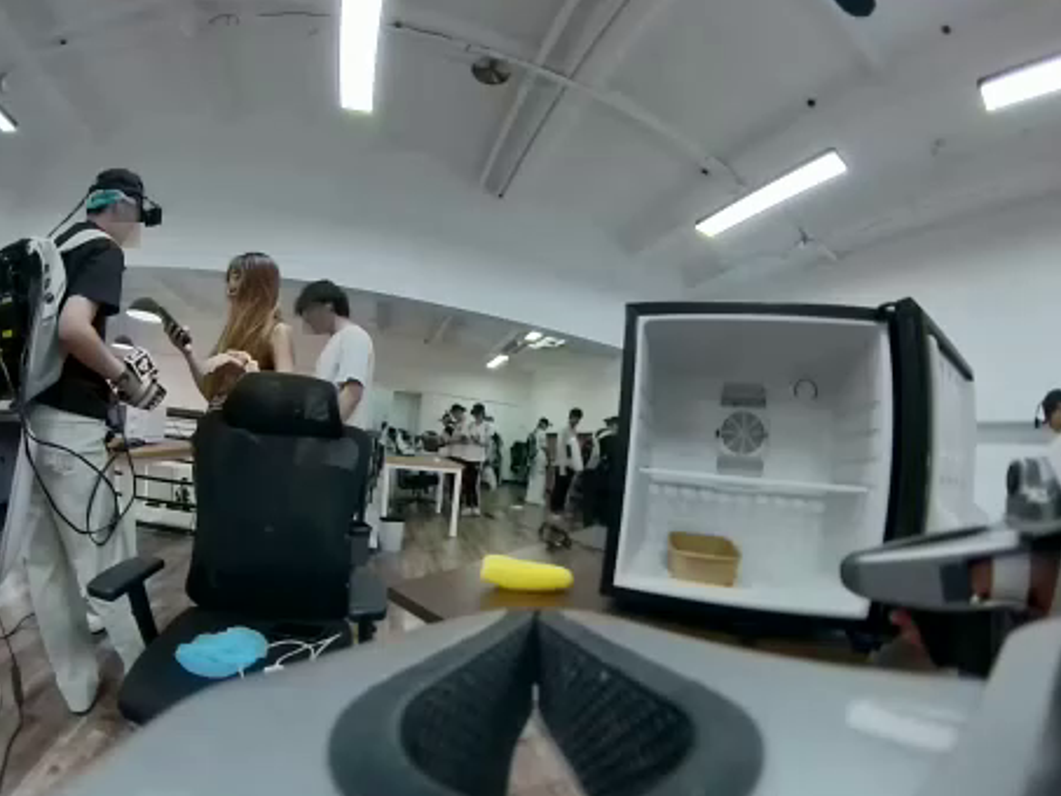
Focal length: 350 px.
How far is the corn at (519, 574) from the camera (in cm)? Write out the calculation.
Real span ≈ 15.5 cm
Edges: (484, 568), (571, 585)
Span in pixels = √((571 − 484)² + (585 − 568)²) = 89 px
Depth = focal length × real span ÷ span in pixels = 350 × 15.5 ÷ 89 = 61.0 cm
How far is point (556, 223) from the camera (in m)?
3.281
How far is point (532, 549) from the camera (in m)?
0.851
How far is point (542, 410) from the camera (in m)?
5.422
